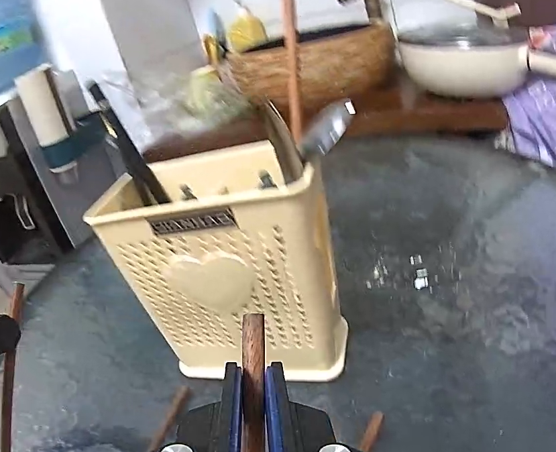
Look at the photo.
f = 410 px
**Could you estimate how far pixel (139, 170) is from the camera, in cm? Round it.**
around 29 centimetres

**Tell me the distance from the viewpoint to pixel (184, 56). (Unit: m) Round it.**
around 1.13 metres

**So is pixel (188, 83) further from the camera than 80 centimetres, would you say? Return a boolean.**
true

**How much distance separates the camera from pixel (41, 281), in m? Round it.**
around 0.53 metres

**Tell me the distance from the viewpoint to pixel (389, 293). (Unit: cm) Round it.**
around 35 centimetres

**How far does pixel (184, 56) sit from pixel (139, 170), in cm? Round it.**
around 98 centimetres

